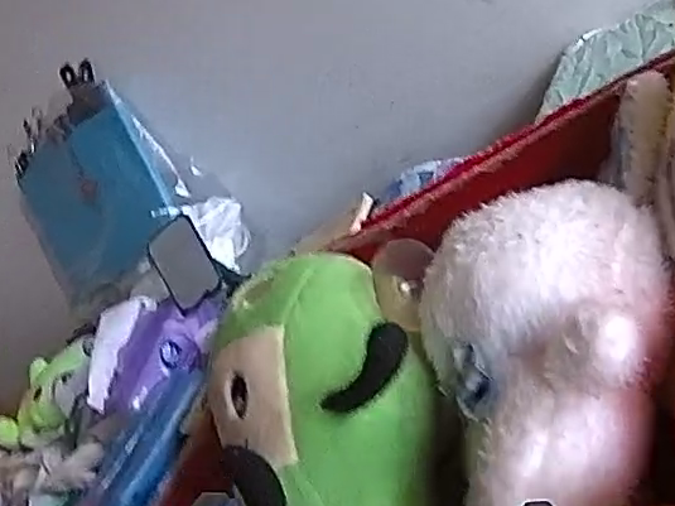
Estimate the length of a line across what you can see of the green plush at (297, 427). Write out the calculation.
Actual size: about 6.5 cm
Edge pixels: (222, 448), (435, 390)
Size in the image = sqrt((435 - 222)^2 + (448 - 390)^2) = 221 px
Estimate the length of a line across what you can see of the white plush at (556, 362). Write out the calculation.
Actual size: about 6.4 cm
Edge pixels: (444, 387), (674, 336)
Size in the image = sqrt((674 - 444)^2 + (387 - 336)^2) = 236 px
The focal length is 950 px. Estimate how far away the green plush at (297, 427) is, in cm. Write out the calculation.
Distance from the camera = focal length * actual size / size in the image = 950 * 6.5 / 221 = 27.9 cm
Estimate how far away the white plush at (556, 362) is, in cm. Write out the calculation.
Distance from the camera = focal length * actual size / size in the image = 950 * 6.4 / 236 = 25.8 cm
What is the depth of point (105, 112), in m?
0.945
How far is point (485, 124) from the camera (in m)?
0.849
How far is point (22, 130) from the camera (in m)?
1.074
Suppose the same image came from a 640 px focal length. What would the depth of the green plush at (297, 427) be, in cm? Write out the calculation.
Distance from the camera = focal length * actual size / size in the image = 640 * 6.5 / 221 = 18.8 cm
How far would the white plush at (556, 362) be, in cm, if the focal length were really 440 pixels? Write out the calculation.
Distance from the camera = focal length * actual size / size in the image = 440 * 6.4 / 236 = 11.9 cm
